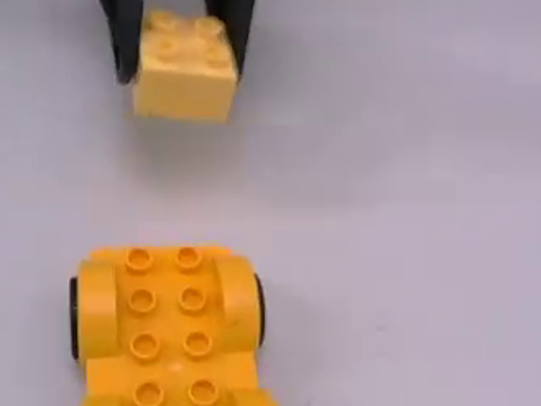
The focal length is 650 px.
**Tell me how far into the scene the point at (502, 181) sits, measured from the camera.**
approx. 300 mm

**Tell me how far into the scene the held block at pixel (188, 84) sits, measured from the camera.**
approx. 213 mm

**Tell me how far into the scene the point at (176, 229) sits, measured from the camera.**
approx. 250 mm

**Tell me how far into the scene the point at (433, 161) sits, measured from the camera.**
approx. 300 mm

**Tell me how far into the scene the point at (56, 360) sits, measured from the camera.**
approx. 205 mm

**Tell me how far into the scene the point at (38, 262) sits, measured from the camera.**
approx. 228 mm

